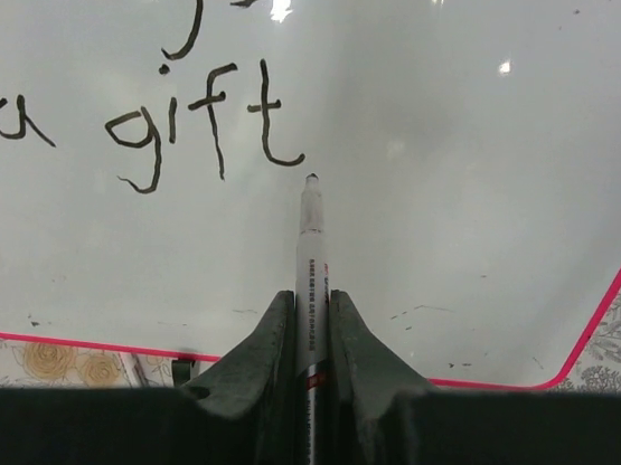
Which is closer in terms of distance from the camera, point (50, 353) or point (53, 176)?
point (53, 176)

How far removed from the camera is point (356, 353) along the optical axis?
94 millimetres

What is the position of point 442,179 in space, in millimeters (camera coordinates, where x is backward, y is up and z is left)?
(-240, 26, -66)

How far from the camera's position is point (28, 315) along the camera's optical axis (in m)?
0.332

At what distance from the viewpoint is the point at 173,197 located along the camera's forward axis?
26.0 cm

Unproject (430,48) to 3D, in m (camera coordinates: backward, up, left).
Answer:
(-0.204, 0.077, -0.050)

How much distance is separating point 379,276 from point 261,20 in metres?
0.152

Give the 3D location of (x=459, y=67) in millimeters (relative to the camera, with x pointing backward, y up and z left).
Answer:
(-208, 71, -64)

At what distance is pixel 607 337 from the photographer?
0.366 m

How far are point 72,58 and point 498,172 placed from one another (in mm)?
205

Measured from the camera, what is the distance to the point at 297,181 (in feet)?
0.814

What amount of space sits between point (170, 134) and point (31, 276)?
0.493 feet

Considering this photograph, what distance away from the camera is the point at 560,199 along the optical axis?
24.2 centimetres

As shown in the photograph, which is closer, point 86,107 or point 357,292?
point 86,107

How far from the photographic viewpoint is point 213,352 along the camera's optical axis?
0.337 metres

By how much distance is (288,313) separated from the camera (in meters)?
0.121

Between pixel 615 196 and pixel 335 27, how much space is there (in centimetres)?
16.2

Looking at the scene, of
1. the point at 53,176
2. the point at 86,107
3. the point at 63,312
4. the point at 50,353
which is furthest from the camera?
the point at 50,353

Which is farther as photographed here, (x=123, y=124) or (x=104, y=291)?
(x=104, y=291)

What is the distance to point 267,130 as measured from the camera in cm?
23.2

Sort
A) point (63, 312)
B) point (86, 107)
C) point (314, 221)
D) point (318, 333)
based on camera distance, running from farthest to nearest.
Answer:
point (63, 312), point (86, 107), point (314, 221), point (318, 333)

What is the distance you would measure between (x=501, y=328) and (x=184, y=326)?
20.6 cm

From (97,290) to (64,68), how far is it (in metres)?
0.144
